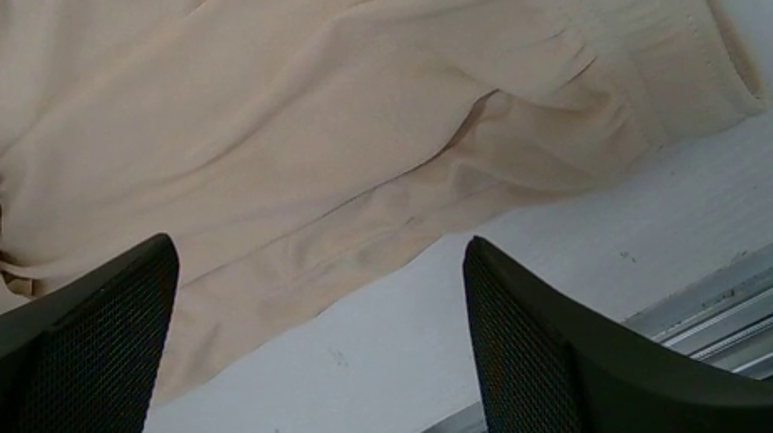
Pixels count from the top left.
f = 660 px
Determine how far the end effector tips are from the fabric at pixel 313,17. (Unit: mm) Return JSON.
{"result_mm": 138}
